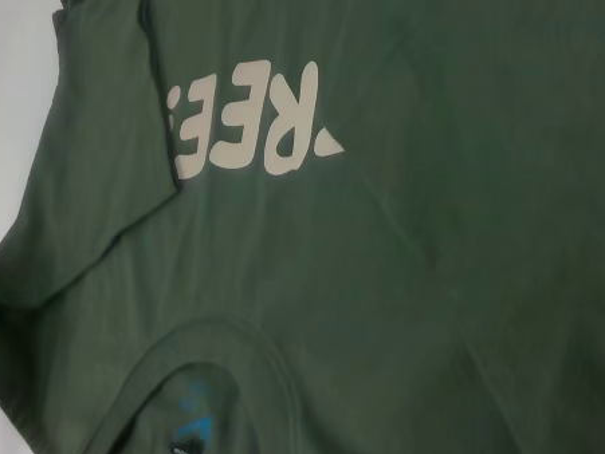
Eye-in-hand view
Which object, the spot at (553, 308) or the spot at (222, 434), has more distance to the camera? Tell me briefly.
The spot at (222, 434) is the farther one.

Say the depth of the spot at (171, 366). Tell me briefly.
It's 40.1 cm away.

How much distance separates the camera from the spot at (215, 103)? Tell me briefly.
41.8 cm.

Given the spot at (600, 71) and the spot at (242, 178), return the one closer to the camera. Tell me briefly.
I'd say the spot at (600, 71).

